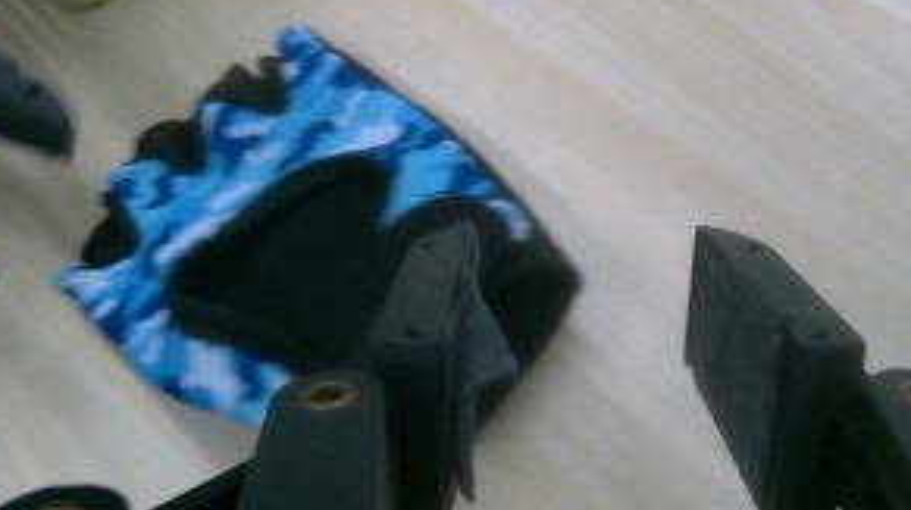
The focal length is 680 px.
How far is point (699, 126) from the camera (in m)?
0.184
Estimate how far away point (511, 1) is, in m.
0.209
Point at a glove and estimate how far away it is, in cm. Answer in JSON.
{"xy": [277, 195], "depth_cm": 16.3}
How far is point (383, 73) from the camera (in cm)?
20.3
